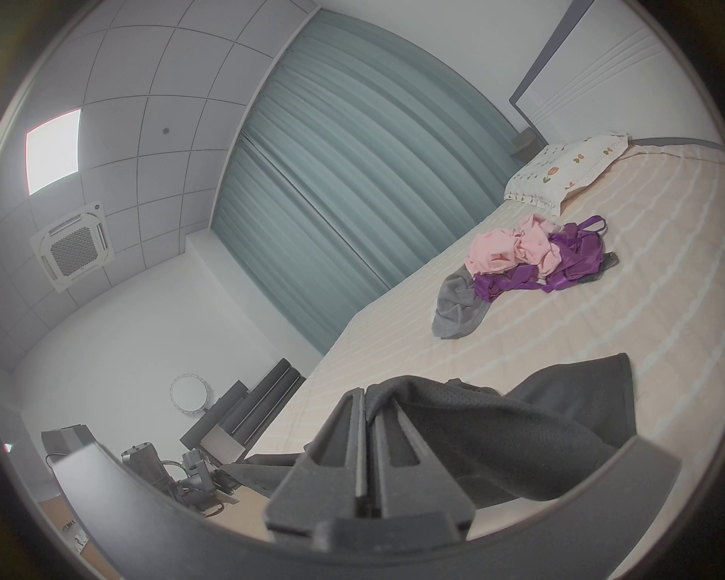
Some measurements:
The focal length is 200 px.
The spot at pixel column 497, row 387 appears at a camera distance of 0.9 ft.
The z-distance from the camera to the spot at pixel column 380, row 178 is 4.9 ft.
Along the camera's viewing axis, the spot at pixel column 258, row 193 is 6.6 ft out.
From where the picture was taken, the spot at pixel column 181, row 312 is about 7.0 ft away.
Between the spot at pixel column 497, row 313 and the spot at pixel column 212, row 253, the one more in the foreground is the spot at pixel column 497, row 313.
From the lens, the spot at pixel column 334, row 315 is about 7.9 ft away.
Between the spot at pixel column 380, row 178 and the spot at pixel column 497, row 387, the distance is 5.4 ft.
